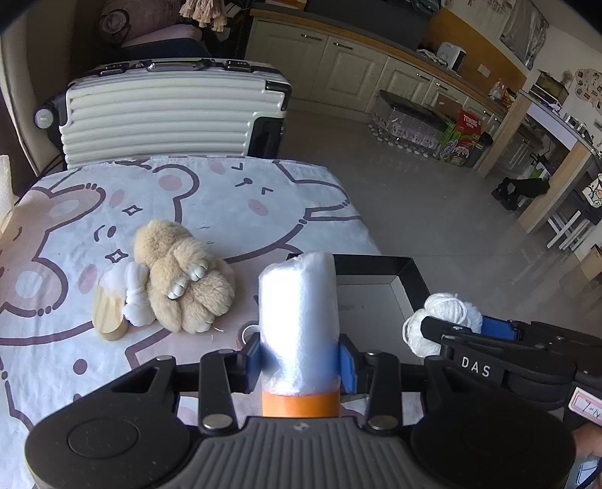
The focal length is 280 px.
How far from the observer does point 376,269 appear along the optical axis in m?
0.401

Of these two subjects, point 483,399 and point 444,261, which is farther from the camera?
point 444,261

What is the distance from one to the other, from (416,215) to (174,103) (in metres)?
0.861

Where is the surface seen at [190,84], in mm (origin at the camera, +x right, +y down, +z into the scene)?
(-199, -348, 397)

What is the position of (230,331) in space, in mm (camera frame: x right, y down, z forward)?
(-84, 69, 331)

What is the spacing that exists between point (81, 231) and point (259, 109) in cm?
40.0

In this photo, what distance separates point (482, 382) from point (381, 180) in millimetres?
1088

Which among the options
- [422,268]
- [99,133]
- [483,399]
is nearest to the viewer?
[483,399]

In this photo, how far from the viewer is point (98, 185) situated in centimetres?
41.2

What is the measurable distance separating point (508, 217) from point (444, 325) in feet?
5.504

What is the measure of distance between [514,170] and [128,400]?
301.7cm

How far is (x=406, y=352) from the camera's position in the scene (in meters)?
0.380

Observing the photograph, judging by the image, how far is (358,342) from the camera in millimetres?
369

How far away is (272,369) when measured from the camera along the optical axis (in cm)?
13.1

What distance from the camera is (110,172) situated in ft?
1.423

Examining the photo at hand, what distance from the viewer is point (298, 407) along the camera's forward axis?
4.92 inches

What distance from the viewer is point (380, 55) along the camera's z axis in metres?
1.080

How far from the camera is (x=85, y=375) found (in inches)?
9.53

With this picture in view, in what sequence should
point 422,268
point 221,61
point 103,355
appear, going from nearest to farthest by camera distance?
point 103,355, point 221,61, point 422,268

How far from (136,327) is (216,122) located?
1.350 ft

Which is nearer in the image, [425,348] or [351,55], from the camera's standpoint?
[425,348]

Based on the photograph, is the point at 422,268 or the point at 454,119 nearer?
the point at 422,268

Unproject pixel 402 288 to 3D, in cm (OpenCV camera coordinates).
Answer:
(16.1, 2.1, 42.3)
